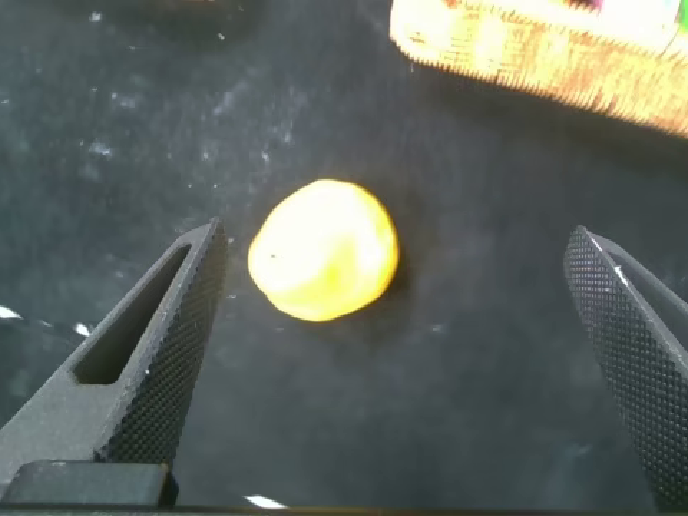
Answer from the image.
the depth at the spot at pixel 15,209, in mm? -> 304 mm
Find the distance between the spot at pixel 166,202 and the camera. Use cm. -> 28.7 cm
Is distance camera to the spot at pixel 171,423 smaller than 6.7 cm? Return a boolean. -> False
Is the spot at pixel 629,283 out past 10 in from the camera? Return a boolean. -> False
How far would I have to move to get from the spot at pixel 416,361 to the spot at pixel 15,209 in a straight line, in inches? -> 10.6 in
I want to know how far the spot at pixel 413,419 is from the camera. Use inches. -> 9.8 in
